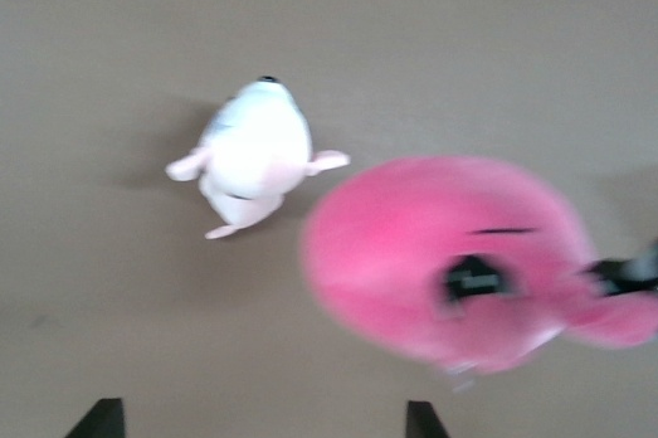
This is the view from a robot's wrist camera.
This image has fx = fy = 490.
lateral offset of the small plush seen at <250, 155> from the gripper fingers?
1.2 inches left
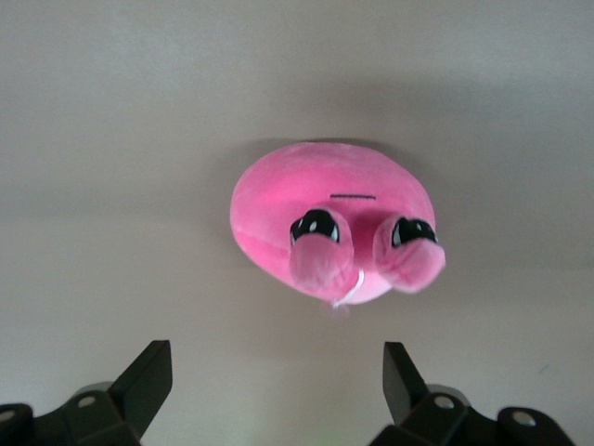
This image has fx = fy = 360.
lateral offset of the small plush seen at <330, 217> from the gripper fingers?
1.2 inches right
